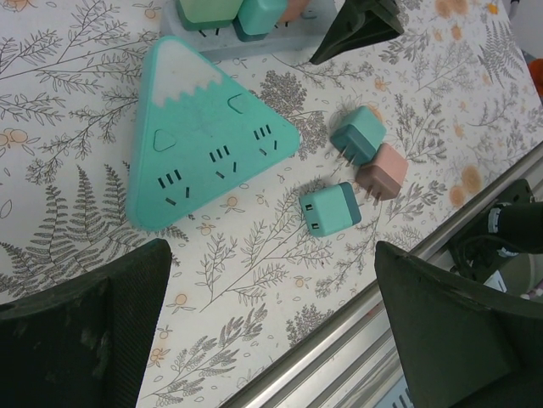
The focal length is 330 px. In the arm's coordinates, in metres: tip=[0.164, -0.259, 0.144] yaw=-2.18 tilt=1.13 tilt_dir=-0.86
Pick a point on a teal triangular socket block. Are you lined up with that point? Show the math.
Teal triangular socket block: pixel (199, 136)
Going straight down, the gripper lands at: (195, 257)
Offset right in the image ~ -0.012 m
Offset up in the image ~ 0.084 m
Image right, in the arm's axes = (cos(yaw), sin(yaw)) = (cos(-2.18), sin(-2.18)) = (-0.572, -0.820)
Image up, in the arm's axes = (-sin(yaw), cos(yaw)) = (0.820, -0.572)
Move = offset right * image right + offset up * image up = -0.012 * (-0.572, -0.820) + 0.084 * (0.820, -0.572) = (0.076, -0.038) m
New position = tip + move = (0.164, -0.259) + (0.076, -0.038) = (0.240, -0.297) m
Length of the move = sqrt(0.076**2 + (-0.038)**2) = 0.085 m
Lined up (within 0.02 m)? 0.085 >= 0.02, so no
